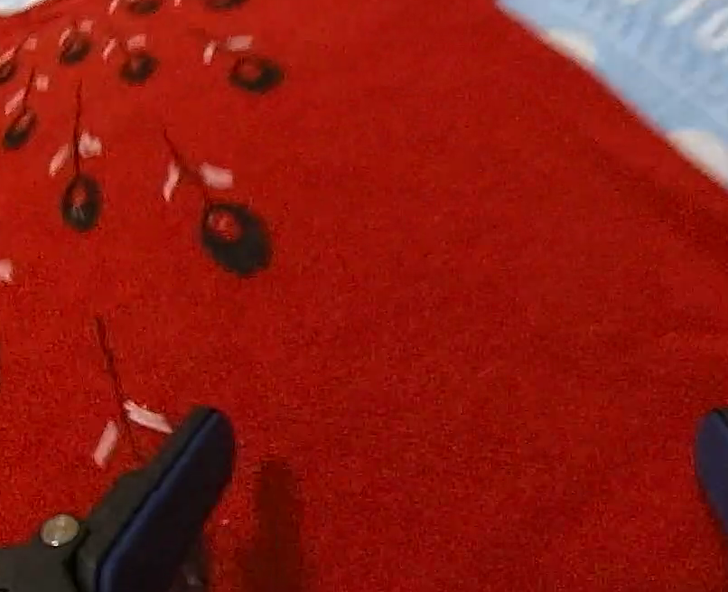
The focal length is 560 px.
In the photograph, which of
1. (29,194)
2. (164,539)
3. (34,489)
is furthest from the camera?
(29,194)

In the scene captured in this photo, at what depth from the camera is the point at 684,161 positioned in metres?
0.161

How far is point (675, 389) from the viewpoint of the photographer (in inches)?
4.92

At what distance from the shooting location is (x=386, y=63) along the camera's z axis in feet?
0.674

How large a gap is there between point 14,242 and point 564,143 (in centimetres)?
20.5

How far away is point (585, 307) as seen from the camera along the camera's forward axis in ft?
0.464

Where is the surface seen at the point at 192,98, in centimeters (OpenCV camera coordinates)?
(-7.3, -7.9, 21.1)

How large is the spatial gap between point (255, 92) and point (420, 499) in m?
0.162

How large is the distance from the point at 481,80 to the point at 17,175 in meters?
0.198

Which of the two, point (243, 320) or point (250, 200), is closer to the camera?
point (243, 320)

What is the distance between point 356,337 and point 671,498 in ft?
0.298

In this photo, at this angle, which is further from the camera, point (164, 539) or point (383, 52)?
point (383, 52)

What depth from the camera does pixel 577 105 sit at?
181mm

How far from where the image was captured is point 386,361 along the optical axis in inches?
5.65

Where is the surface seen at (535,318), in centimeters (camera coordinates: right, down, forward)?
(4.5, 0.6, 14.3)

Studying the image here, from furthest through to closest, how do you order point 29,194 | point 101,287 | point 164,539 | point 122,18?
point 122,18
point 29,194
point 101,287
point 164,539

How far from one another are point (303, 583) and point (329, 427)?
40mm

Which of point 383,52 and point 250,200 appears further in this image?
point 383,52

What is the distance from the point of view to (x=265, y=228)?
0.558ft

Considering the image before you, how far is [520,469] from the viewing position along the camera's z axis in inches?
4.86

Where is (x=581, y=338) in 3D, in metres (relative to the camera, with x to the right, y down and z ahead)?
(0.057, 0.012, 0.138)

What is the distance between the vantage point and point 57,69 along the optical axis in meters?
0.244

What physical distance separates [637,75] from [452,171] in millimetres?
95
